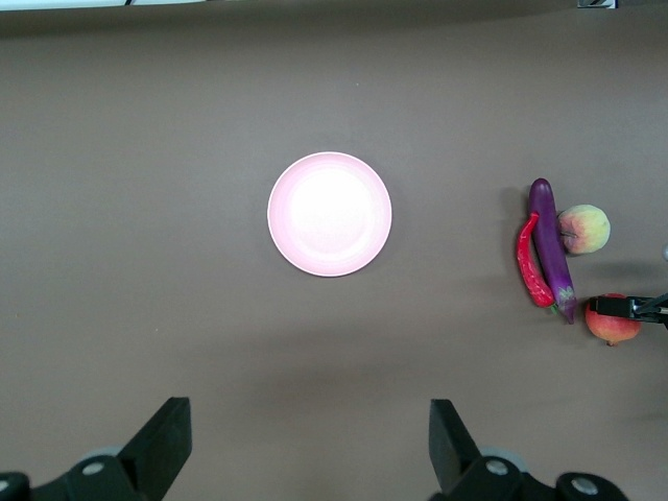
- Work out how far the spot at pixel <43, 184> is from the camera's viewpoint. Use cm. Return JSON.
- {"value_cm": 64.3}
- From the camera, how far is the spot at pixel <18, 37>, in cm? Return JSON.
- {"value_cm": 63.0}
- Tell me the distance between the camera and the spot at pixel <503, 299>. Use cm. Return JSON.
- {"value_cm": 69.2}
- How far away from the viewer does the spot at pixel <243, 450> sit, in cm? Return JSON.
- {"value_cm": 68.2}
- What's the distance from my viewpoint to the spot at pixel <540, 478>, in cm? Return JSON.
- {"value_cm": 71.2}
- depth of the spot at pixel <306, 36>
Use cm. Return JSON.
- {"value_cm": 65.2}
